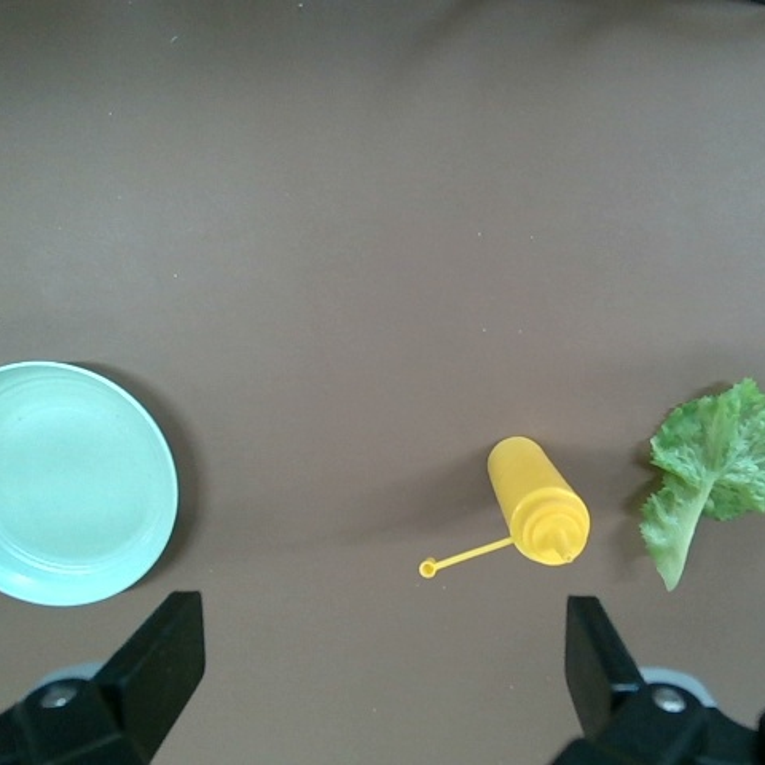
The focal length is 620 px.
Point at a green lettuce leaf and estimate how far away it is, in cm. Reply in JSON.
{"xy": [722, 450], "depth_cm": 48.8}
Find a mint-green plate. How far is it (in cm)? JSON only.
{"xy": [50, 470], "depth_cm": 49.9}
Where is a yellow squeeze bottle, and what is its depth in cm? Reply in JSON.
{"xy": [545, 513], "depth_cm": 36.2}
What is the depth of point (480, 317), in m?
0.490
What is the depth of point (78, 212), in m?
0.476
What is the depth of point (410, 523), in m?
0.513
